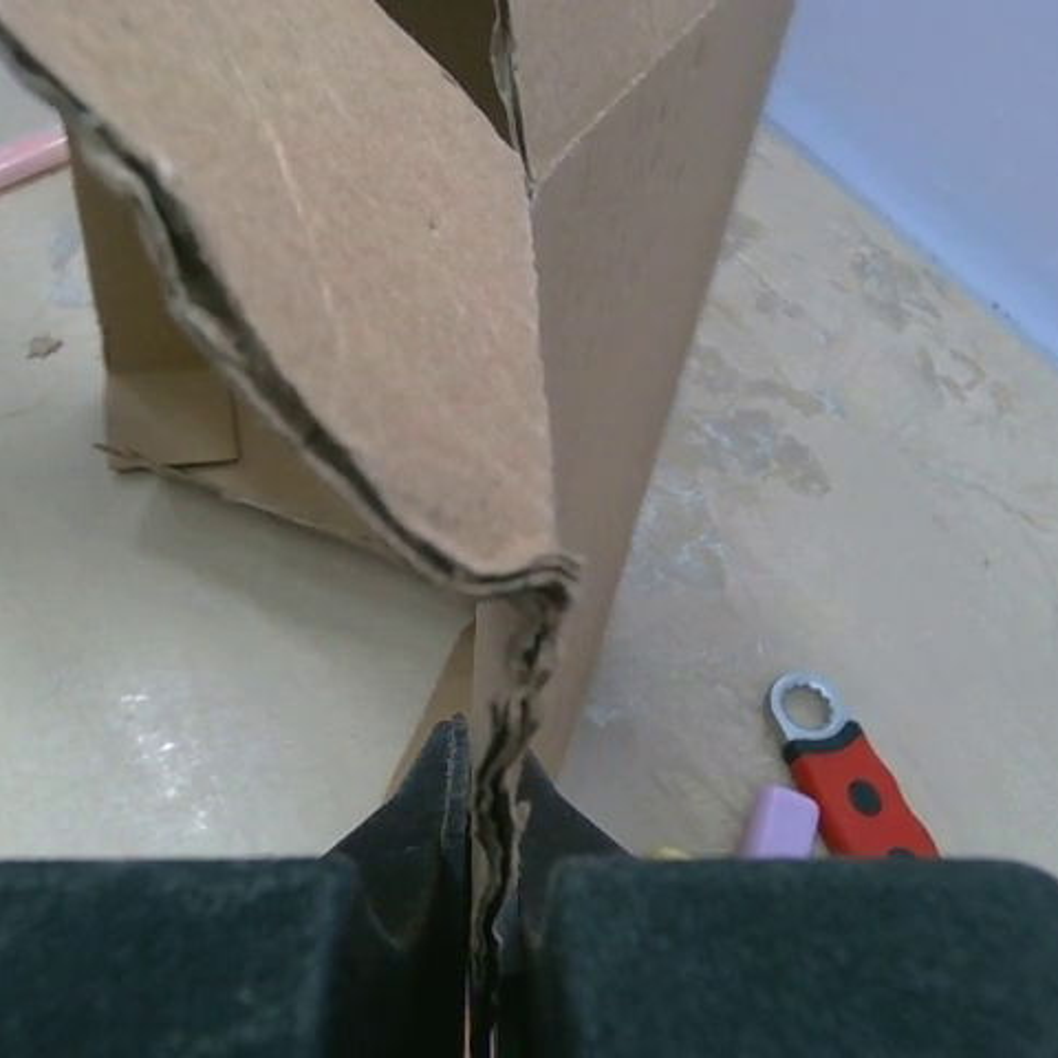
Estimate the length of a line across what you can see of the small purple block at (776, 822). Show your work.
Real size ≈ 2.5 cm
Edges: (748, 820), (818, 826)
Size in the image = √((818 - 748)² + (826 - 820)²) = 70 px
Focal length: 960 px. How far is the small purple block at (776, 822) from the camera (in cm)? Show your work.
Distance = focal length · real size / size in the image = 960 · 2.5 / 70 = 34.3 cm
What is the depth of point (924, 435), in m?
0.489
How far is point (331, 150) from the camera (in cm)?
6.4
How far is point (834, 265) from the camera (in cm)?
55.9
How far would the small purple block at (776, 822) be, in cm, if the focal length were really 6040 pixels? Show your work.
Distance = focal length · real size / size in the image = 6040 · 2.5 / 70 = 215.7 cm
